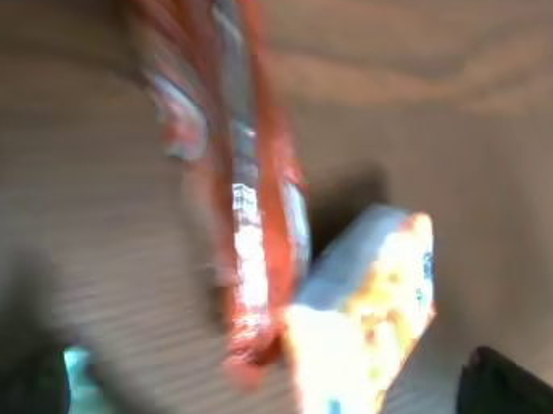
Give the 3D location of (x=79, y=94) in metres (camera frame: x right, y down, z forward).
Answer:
(-0.055, -0.031, 0.143)

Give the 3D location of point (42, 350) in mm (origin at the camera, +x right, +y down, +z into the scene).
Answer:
(-65, 40, 145)

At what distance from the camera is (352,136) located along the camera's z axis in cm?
21.1

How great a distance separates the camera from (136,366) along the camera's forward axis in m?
0.164

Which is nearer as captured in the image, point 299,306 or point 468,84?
point 299,306

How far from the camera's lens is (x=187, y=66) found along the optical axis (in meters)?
0.143

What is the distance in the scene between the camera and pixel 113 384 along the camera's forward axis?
0.159 m

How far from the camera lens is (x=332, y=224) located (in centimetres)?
21.0

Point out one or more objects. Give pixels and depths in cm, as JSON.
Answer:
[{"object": "red wrapper", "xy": [226, 142], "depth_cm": 14.8}]

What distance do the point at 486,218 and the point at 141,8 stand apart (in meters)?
0.212

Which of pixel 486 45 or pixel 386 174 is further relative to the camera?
pixel 486 45

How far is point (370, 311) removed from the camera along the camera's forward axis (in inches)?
6.73

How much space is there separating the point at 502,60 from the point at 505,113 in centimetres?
2.8

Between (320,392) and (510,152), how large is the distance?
185 millimetres

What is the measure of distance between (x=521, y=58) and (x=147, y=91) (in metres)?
0.223

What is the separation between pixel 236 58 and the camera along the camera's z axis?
144 millimetres

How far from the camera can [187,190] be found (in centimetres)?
16.7
